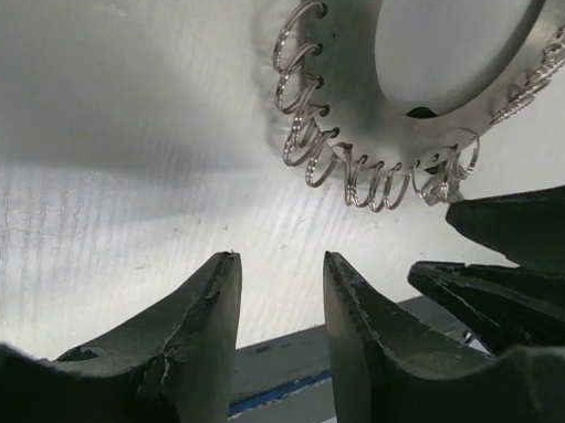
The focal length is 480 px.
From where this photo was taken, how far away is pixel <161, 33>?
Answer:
Roughly 12.0 cm.
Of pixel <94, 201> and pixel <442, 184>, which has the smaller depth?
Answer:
Pixel <94, 201>.
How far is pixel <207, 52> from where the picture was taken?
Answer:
Roughly 12.9 cm.
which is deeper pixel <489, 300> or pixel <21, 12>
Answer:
Pixel <489, 300>.
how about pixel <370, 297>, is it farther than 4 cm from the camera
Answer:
Yep.
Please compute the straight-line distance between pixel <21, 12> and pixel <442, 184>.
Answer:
Roughly 19.3 cm.
